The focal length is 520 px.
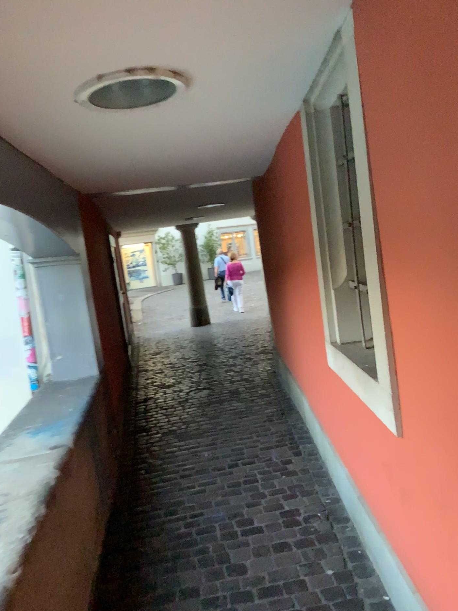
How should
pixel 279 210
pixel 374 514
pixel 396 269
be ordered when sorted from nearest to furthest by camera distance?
pixel 396 269 < pixel 374 514 < pixel 279 210

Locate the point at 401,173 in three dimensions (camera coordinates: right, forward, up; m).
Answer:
(0.42, 1.26, 0.32)

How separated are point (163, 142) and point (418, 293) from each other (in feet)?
5.59

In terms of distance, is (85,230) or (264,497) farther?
(85,230)

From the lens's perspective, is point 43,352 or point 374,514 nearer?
point 374,514

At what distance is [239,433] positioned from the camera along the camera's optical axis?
395cm

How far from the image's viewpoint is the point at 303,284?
3147 millimetres

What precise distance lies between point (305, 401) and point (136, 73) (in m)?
2.77

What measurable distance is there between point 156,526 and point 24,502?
1087mm

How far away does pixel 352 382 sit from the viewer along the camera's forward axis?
7.26 ft

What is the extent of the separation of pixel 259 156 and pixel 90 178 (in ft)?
3.63

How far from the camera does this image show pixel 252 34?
147 centimetres

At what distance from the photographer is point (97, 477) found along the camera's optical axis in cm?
270

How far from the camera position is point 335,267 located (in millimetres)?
2435

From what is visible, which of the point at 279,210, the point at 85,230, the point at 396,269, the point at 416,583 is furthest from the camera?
the point at 279,210

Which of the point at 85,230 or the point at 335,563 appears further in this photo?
the point at 85,230

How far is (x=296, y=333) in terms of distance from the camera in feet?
12.0

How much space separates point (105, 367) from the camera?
3679 mm

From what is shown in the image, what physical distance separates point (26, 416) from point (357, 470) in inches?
69.8

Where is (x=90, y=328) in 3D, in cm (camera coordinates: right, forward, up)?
(-97, 366, -16)

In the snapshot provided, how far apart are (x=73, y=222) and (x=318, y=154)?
165 centimetres

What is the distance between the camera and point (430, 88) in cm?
100

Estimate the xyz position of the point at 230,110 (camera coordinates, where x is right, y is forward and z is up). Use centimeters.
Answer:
(0, 220, 82)
